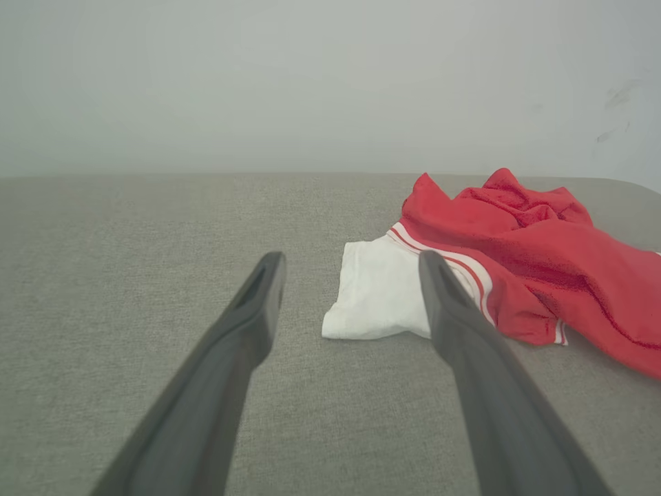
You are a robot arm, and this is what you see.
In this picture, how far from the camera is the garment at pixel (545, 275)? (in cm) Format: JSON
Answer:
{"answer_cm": 24.3}
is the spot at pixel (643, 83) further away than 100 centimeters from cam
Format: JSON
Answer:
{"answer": false}
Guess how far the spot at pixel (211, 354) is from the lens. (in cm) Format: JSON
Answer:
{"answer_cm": 7.1}
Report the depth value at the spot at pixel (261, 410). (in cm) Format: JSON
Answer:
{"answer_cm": 20.9}
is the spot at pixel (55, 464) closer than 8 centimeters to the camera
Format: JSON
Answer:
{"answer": false}
